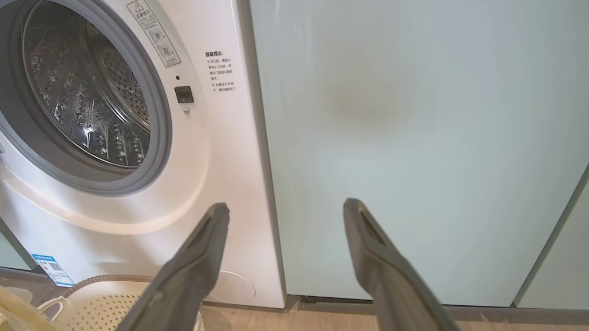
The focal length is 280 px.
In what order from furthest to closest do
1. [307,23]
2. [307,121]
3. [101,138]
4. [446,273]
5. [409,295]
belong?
[101,138] → [446,273] → [307,121] → [307,23] → [409,295]

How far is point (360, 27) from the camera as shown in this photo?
0.297 meters

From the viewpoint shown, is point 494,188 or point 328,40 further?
point 494,188

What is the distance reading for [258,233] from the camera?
46.9cm

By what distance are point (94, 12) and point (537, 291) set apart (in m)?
0.797

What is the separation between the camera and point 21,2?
0.360 m

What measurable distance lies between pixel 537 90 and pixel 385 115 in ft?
0.541

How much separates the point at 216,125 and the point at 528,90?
1.221ft

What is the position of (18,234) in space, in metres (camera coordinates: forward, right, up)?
(0.573, -0.611, -0.152)

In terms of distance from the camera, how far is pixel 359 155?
374 mm

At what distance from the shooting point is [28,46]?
1.481 ft

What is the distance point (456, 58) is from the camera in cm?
30.2

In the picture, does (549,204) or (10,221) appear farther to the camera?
(10,221)

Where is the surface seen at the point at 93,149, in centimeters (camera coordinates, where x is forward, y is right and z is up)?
(55.3, -41.0, 3.3)

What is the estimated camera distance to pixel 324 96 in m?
0.338

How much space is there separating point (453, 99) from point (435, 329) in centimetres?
32.5

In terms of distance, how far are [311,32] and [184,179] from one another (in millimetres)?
296

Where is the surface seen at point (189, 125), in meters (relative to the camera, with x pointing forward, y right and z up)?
(0.400, -0.151, 0.057)

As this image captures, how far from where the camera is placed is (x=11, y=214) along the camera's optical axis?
1.766 ft

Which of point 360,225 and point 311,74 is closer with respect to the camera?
point 360,225

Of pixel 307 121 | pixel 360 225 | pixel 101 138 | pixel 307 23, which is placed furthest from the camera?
pixel 101 138

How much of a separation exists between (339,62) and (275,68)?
74mm

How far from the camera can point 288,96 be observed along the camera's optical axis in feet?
1.126
